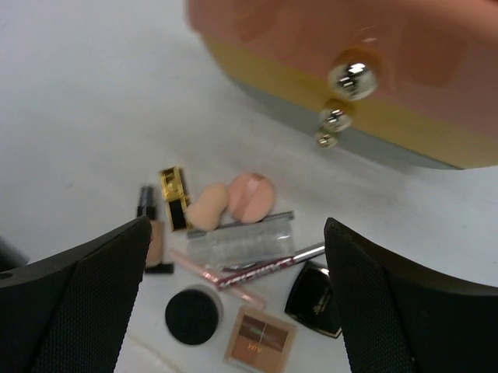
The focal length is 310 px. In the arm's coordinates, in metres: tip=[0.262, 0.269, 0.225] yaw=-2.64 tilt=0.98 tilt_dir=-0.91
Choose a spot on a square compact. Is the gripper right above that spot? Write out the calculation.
Square compact: at (313, 297)
Spot straight below the gripper: (281, 219)
Offset right in the picture ≈ 0.034 m
Offset up in the picture ≈ -0.084 m
Picture right, in the arm's axes = (cos(yaw), sin(yaw)) = (cos(-2.64), sin(-2.64)) = (-0.877, -0.481)
Picture up, in the arm's axes = (-sin(yaw), cos(yaw)) = (0.481, -0.877)
Move = offset right * picture right + offset up * picture up = 0.034 * (-0.877, -0.481) + (-0.084) * (0.481, -0.877) = (-0.070, 0.057) m
Goal = tip + move = (0.262, 0.269) + (-0.070, 0.057) = (0.192, 0.326) m
Distance to move = sqrt((-0.070)^2 + 0.057^2) = 0.090 m
Lined up (within 0.02 m)? 0.090 >= 0.02, so no
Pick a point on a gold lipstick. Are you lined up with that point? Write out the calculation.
Gold lipstick: at (174, 194)
Spot straight below the gripper: (281, 219)
Offset right in the picture ≈ -0.124 m
Offset up in the picture ≈ 0.027 m
Picture right, in the arm's axes = (cos(yaw), sin(yaw)) = (cos(-2.64), sin(-2.64)) = (-0.877, -0.481)
Picture up, in the arm's axes = (-sin(yaw), cos(yaw)) = (0.481, -0.877)
Move = offset right * picture right + offset up * picture up = -0.124 * (-0.877, -0.481) + 0.027 * (0.481, -0.877) = (0.122, 0.036) m
Goal = tip + move = (0.262, 0.269) + (0.122, 0.036) = (0.384, 0.305) m
Distance to move = sqrt(0.122^2 + 0.036^2) = 0.127 m
Lined up (within 0.02 m)? 0.127 >= 0.02, so no
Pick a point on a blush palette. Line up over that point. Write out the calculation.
Blush palette: at (261, 339)
Spot straight below the gripper: (281, 219)
Offset right in the picture ≈ -0.025 m
Offset up in the picture ≈ -0.137 m
Picture right, in the arm's axes = (cos(yaw), sin(yaw)) = (cos(-2.64), sin(-2.64)) = (-0.877, -0.481)
Picture up, in the arm's axes = (-sin(yaw), cos(yaw)) = (0.481, -0.877)
Move = offset right * picture right + offset up * picture up = -0.025 * (-0.877, -0.481) + (-0.137) * (0.481, -0.877) = (-0.044, 0.132) m
Goal = tip + move = (0.262, 0.269) + (-0.044, 0.132) = (0.218, 0.401) m
Distance to move = sqrt((-0.044)^2 + 0.132^2) = 0.139 m
Already lined up (within 0.02 m)? 0.139 >= 0.02, so no
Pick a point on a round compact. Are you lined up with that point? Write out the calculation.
Round compact: at (192, 316)
Spot straight below the gripper: (281, 219)
Offset right in the picture ≈ -0.099 m
Offset up in the picture ≈ -0.111 m
Picture right, in the arm's axes = (cos(yaw), sin(yaw)) = (cos(-2.64), sin(-2.64)) = (-0.877, -0.481)
Picture up, in the arm's axes = (-sin(yaw), cos(yaw)) = (0.481, -0.877)
Move = offset right * picture right + offset up * picture up = -0.099 * (-0.877, -0.481) + (-0.111) * (0.481, -0.877) = (0.033, 0.145) m
Goal = tip + move = (0.262, 0.269) + (0.033, 0.145) = (0.295, 0.414) m
Distance to move = sqrt(0.033^2 + 0.145^2) = 0.149 m
Lined up (within 0.02 m)? 0.149 >= 0.02, so no
